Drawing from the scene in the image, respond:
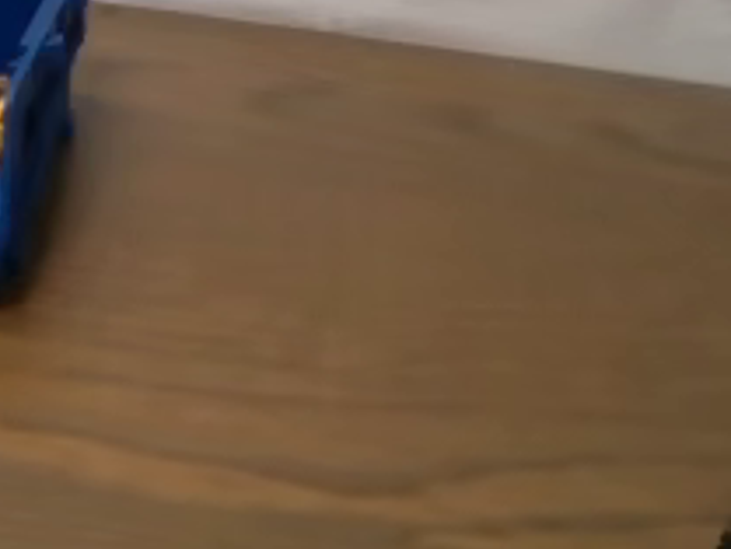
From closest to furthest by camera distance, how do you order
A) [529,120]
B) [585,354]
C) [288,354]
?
[288,354] < [585,354] < [529,120]

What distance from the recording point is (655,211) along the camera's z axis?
1.694ft

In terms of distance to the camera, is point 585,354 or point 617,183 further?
point 617,183

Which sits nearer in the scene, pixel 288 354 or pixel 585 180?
pixel 288 354

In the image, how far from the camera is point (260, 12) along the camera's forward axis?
600mm

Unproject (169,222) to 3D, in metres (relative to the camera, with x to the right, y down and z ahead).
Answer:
(-0.077, -0.020, 0.441)

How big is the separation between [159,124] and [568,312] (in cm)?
19.2

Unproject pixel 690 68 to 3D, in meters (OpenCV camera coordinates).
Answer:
(0.168, -0.110, 0.631)

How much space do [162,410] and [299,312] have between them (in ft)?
0.237

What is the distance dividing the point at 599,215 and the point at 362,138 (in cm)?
10.6

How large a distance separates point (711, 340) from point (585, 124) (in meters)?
0.162

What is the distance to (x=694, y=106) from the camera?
61.1 centimetres

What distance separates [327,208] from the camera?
1.541 feet

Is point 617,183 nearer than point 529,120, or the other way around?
point 617,183

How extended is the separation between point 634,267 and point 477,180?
0.076 metres

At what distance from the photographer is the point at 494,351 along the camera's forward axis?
0.414 metres

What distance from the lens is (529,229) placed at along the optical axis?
48.6 cm

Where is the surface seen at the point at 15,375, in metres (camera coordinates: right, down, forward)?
(-0.110, 0.032, 0.354)

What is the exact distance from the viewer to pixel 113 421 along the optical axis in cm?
34.8

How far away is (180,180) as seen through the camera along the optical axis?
0.466 metres

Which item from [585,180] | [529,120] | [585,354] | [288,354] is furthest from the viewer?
[529,120]

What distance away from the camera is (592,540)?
35.1 cm

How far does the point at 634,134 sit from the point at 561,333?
0.581 feet
